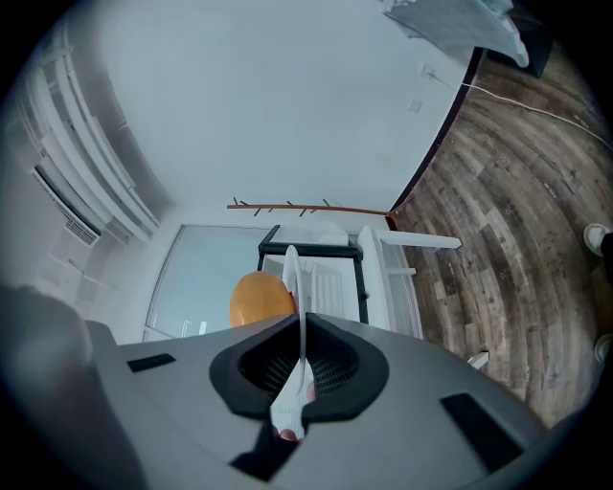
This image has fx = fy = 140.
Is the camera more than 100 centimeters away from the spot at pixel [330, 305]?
no
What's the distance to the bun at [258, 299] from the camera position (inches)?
around 4.5 inches
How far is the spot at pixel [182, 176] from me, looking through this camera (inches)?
around 41.7 inches
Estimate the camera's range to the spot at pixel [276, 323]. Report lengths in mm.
around 88 millimeters
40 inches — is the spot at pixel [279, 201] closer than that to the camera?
no
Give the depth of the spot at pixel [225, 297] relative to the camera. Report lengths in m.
around 0.965 meters
